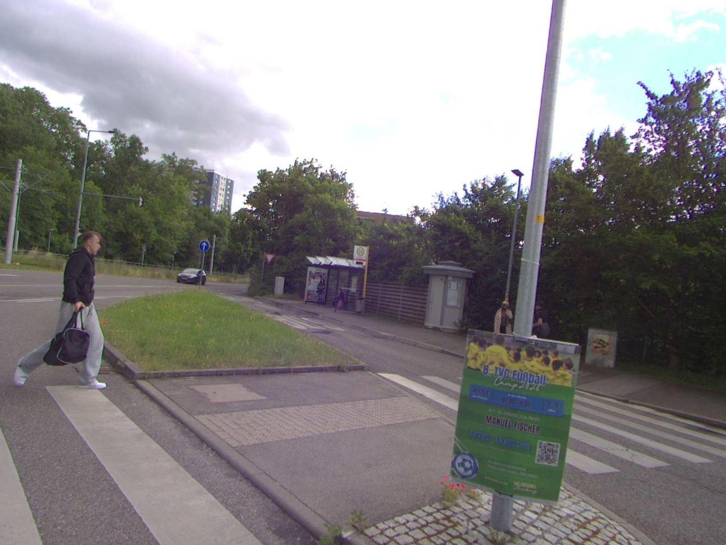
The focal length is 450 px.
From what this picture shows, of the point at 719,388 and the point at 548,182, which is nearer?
the point at 548,182

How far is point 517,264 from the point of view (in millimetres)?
19138

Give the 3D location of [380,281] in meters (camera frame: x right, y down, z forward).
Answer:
(0.91, 0.44, 23.33)

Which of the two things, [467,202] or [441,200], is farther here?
[441,200]

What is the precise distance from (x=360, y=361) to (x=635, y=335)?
1249 cm

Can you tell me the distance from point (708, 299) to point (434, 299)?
29.1ft

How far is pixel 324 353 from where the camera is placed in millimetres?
8819

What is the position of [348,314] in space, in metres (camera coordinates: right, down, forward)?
(-0.74, 2.04, 22.73)

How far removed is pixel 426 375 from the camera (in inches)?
365

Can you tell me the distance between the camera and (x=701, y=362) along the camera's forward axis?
16091 mm

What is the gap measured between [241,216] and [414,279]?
22.1 meters

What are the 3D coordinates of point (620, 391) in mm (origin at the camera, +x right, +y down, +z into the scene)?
(6102, 2732, 10828)

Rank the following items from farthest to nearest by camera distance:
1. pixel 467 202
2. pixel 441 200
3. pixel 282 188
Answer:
pixel 282 188 → pixel 441 200 → pixel 467 202

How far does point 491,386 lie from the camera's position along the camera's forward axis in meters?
9.10

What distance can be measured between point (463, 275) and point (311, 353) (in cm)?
1071

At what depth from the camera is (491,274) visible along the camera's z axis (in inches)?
778

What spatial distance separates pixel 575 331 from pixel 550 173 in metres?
16.2

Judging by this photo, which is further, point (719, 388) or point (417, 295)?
point (417, 295)

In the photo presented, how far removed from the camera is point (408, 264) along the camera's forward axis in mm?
22939

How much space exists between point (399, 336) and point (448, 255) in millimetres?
5631

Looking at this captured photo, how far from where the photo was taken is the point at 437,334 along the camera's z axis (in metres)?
17.0

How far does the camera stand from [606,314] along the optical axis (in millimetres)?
15464

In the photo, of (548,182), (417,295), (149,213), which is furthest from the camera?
(149,213)
